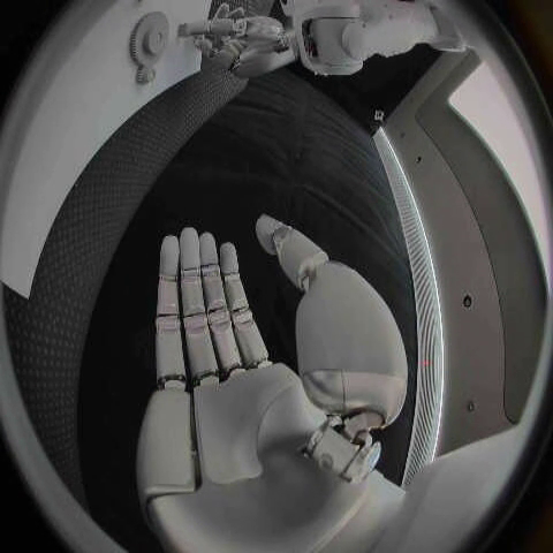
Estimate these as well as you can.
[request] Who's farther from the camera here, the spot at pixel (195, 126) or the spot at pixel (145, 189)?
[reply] spot at pixel (195, 126)
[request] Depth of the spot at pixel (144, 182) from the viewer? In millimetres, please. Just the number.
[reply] 204
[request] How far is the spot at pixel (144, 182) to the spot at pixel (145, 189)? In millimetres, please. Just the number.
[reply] 13
